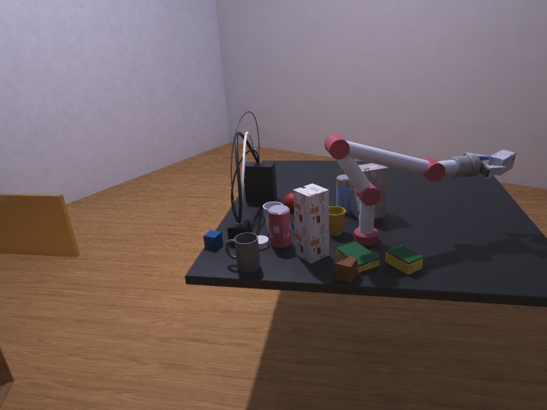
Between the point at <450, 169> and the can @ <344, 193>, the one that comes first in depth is the point at <450, 169>.
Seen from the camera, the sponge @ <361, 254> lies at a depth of 1.2m.
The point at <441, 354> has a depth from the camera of 1.8m.
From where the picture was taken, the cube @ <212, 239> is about 1.3m away.
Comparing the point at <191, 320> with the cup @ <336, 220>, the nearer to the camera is the cup @ <336, 220>.
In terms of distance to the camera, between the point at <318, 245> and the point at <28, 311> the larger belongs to the point at <28, 311>.
